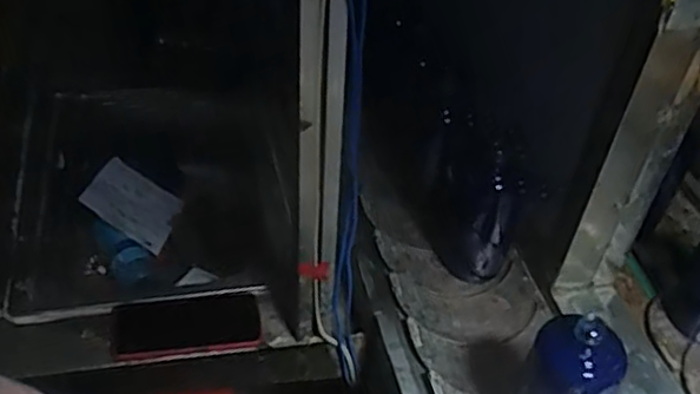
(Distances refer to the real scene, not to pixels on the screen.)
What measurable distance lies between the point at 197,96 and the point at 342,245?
55.4 centimetres

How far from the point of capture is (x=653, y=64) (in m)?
0.689

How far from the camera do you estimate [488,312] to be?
35.30 inches

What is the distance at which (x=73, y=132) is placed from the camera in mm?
1184

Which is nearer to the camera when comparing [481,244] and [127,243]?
[481,244]

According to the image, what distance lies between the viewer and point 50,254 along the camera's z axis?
2.883 ft

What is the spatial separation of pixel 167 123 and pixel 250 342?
518 millimetres

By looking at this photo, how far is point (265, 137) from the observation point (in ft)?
4.246

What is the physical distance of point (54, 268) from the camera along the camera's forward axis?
0.870 metres

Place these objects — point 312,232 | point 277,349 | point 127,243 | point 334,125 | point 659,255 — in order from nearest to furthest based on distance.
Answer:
point 334,125, point 312,232, point 277,349, point 659,255, point 127,243

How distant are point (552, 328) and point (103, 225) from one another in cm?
69.7

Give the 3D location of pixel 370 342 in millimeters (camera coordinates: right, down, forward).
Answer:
(25, 175, 889)

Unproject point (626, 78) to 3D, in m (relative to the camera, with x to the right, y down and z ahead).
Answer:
(0.270, -0.116, 0.721)

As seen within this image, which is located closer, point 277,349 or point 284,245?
point 277,349

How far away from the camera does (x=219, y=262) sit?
1176mm

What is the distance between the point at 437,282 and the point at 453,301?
0.033 meters

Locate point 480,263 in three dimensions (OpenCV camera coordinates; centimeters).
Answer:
(16.2, 8.3, 91.8)

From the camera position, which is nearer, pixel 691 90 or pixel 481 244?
pixel 691 90

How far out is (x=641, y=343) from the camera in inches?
33.57

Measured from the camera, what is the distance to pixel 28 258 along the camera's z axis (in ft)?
2.834

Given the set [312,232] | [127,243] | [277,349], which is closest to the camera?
[312,232]

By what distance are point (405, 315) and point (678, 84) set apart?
0.384 m

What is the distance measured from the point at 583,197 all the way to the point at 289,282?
361 mm
